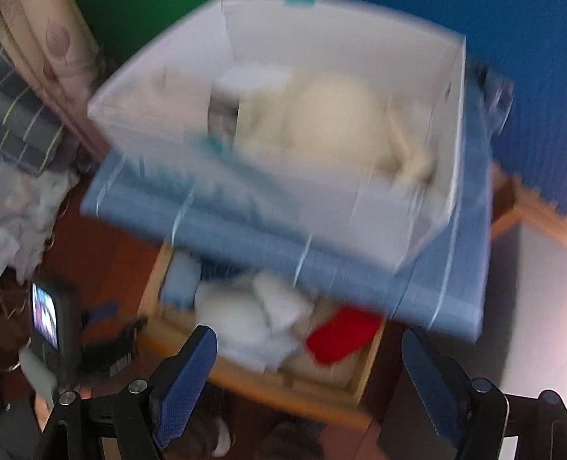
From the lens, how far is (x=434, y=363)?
7.6 cm

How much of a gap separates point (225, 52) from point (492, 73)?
39.0 centimetres

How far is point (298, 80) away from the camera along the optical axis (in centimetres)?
31.6

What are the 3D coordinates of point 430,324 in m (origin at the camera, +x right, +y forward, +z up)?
(0.115, 0.185, -0.073)

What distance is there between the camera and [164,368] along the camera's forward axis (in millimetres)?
79

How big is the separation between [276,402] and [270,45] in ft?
1.47

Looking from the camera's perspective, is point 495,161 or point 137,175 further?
point 495,161

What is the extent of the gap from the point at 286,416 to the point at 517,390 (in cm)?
54.7

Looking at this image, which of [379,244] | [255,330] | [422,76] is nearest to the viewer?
[379,244]

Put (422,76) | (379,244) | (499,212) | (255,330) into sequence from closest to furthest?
(379,244)
(422,76)
(255,330)
(499,212)

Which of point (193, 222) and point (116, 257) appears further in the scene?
point (116, 257)

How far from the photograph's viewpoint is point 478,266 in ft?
0.63

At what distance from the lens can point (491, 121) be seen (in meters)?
0.32

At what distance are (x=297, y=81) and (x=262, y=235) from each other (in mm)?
214

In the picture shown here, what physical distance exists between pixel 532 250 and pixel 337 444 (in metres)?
0.60

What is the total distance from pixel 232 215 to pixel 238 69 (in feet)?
0.81

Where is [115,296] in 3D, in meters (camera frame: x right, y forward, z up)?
(-0.525, 0.721, -0.190)

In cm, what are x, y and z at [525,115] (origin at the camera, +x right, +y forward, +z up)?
(40.0, 30.2, 21.2)

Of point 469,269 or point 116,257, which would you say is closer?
point 469,269

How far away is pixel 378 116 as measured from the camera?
0.28 m

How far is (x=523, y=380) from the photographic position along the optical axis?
0.16 m

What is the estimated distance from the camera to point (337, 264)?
8.32 inches

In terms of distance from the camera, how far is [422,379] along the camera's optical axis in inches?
3.15
